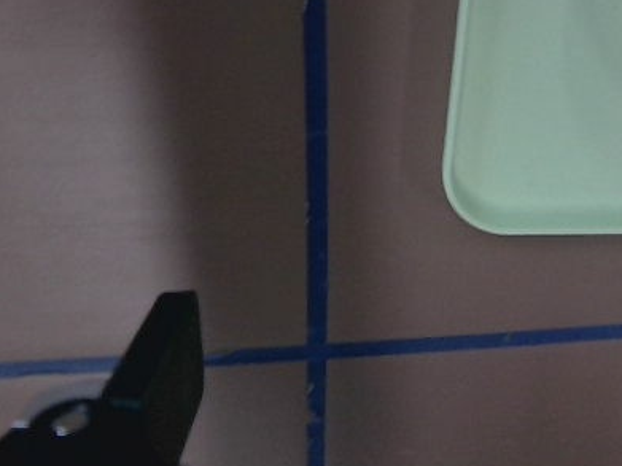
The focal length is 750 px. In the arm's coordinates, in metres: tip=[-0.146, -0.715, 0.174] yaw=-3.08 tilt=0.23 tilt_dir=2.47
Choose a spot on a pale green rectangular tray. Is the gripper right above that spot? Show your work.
Pale green rectangular tray: at (579, 134)
Where the gripper would land: (333, 80)
Offset right in the image ≈ 0.115 m
Offset up in the image ≈ -0.034 m
Image right, in the arm's axes = (cos(yaw), sin(yaw)) = (cos(-3.08), sin(-3.08)) = (-0.998, -0.062)
Image up, in the arm's axes = (-sin(yaw), cos(yaw)) = (0.062, -0.998)
Move = offset right * image right + offset up * image up = 0.115 * (-0.998, -0.062) + (-0.034) * (0.062, -0.998) = (-0.117, 0.027) m
Goal = tip + move = (-0.146, -0.715) + (-0.117, 0.027) = (-0.263, -0.688) m
Length of the move = sqrt((-0.117)^2 + 0.027^2) = 0.120 m
Lined up (within 0.02 m)? 0.120 >= 0.02, so no
